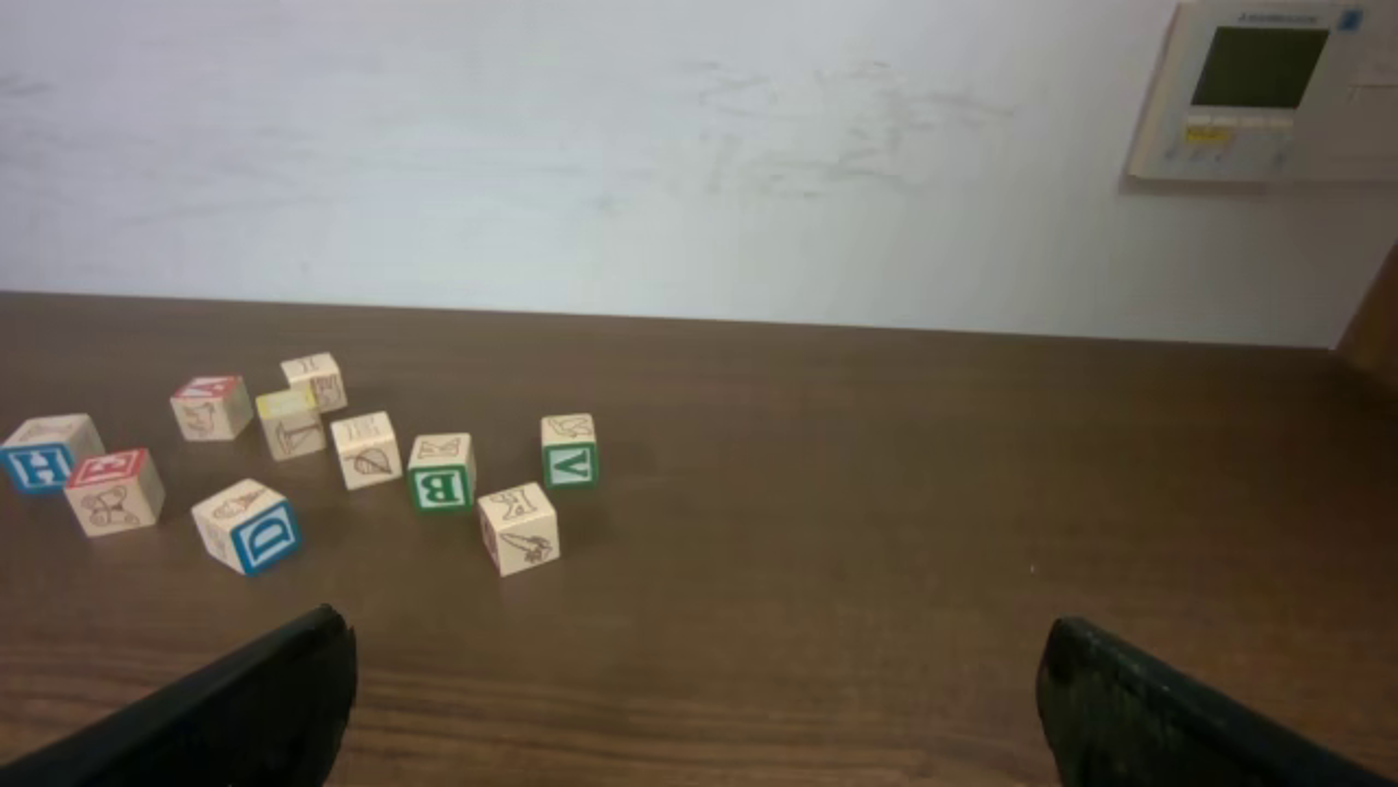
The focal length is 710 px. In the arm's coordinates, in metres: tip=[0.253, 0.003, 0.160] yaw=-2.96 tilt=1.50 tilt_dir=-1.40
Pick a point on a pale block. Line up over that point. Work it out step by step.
Pale block: pixel (518, 527)
Spot straight below the gripper: below the picture
Gap right in the picture ≈ -0.078 m
Gap up in the picture ≈ 0.198 m
Picture right, in the arm's axes = (cos(yaw), sin(yaw)) = (cos(-2.96), sin(-2.96)) = (-0.984, -0.181)
Picture up, in the arm's axes = (-sin(yaw), cos(yaw)) = (0.181, -0.984)
Move = gap right * picture right + gap up * picture up = -0.078 * (-0.984, -0.181) + 0.198 * (0.181, -0.984) = (0.113, -0.181) m
Target = tip + move = (0.253, 0.003) + (0.113, -0.181) = (0.366, -0.178) m
Length of the move = sqrt(0.113^2 + (-0.181)^2) = 0.213 m
Lined up to begin with (within 0.02 m)? 0.213 >= 0.02, so no
